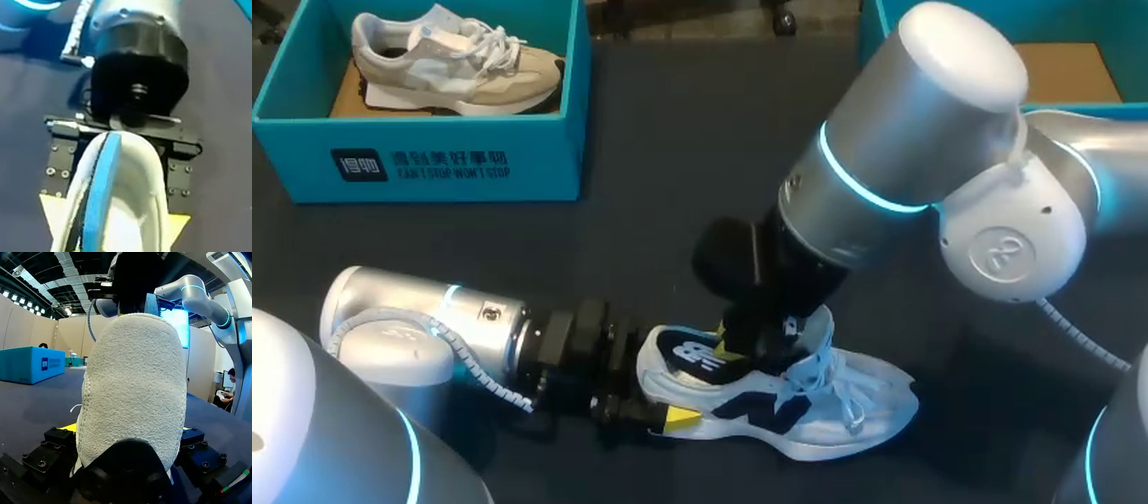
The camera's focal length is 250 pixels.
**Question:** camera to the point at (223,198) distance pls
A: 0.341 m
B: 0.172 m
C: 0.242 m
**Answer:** C

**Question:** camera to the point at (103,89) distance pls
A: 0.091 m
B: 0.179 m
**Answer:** B

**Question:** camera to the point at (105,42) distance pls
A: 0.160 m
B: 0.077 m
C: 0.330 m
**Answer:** A

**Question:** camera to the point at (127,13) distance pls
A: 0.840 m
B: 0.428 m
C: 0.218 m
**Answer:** C

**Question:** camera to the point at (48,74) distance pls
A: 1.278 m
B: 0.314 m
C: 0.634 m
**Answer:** B

